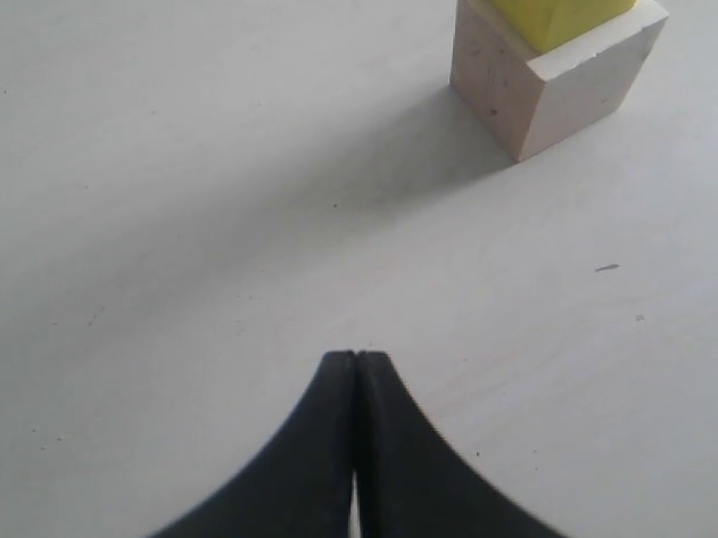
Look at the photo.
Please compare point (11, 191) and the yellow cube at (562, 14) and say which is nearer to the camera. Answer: the yellow cube at (562, 14)
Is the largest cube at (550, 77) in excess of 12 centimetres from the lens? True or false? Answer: true
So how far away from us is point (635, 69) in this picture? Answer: 32.6 centimetres
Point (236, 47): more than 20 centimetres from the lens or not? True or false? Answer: true
